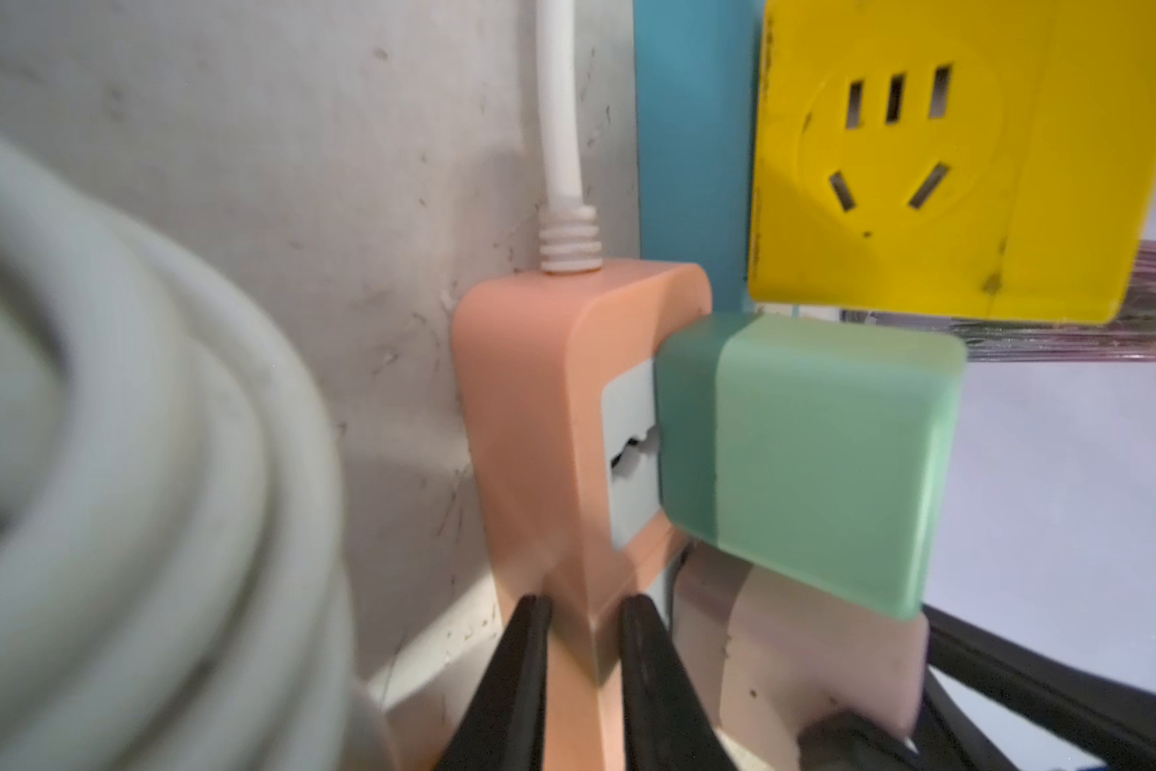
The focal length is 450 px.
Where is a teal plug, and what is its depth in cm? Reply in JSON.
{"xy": [805, 413], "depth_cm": 7.1}
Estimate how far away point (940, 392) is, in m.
0.06
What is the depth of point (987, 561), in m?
0.45
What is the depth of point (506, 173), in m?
0.09
